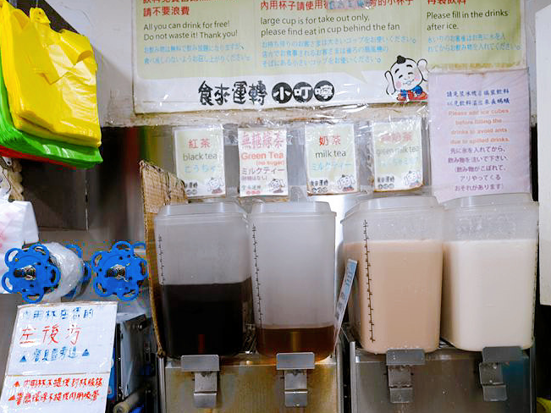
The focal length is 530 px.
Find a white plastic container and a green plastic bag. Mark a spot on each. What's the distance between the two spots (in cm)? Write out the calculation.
White plastic container: at (490, 271), depth ≈ 113.7 cm
Green plastic bag: at (7, 120), depth ≈ 118.7 cm
Offset in the image plane ≈ 112.2 cm
Depth offset = 118.7 − 113.7 = 5.0 cm
Total distance = √(offset in the image plane² + depth offset²) = √(112.2² + 5.0²) = 112.3 cm
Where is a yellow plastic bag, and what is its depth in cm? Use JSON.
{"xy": [43, 74], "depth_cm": 124.5}
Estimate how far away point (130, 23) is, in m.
1.638
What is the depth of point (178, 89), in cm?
162.5
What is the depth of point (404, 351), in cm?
114.6
